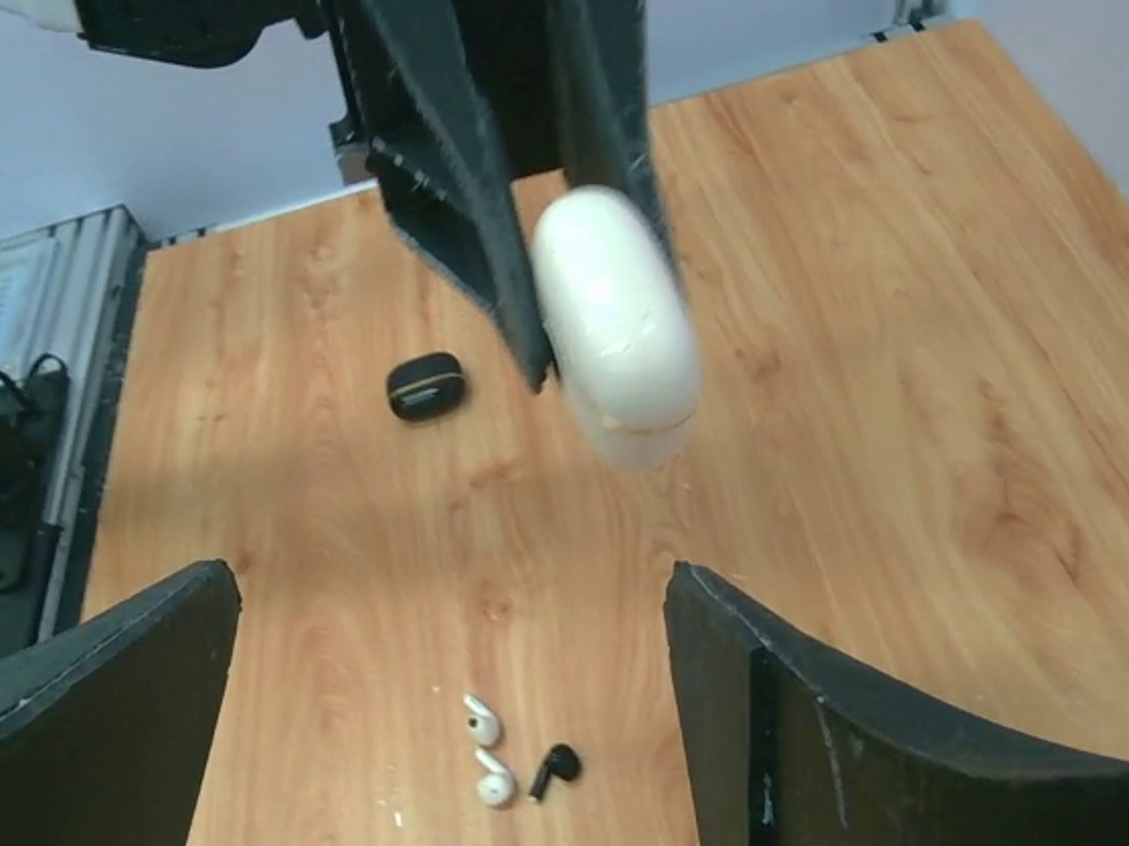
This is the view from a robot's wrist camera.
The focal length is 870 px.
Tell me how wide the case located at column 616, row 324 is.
2.5 cm.
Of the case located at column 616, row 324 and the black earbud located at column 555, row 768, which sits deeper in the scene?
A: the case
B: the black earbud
B
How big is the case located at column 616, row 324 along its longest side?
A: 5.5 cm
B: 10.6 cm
A
